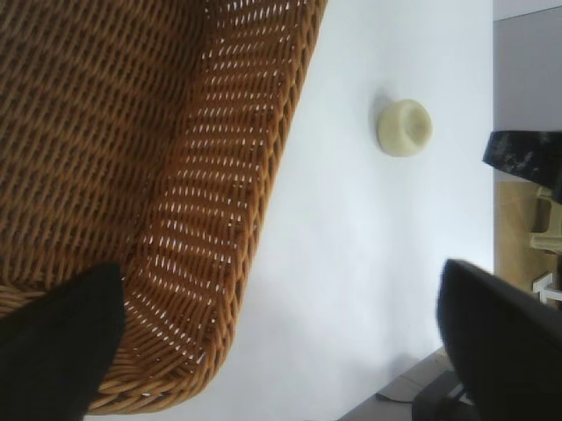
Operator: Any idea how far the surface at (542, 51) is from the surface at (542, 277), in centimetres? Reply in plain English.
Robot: The estimated distance from the surface at (542, 277) to the surface at (542, 51) is 218 centimeters.
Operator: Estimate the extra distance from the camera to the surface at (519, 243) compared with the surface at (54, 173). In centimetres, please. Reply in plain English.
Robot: Along the optical axis, the surface at (519, 243) is offset behind the surface at (54, 173) by 218 centimeters.
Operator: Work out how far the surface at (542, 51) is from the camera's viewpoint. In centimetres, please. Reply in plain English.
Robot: From where the picture was taken, the surface at (542, 51) is about 87 centimeters away.
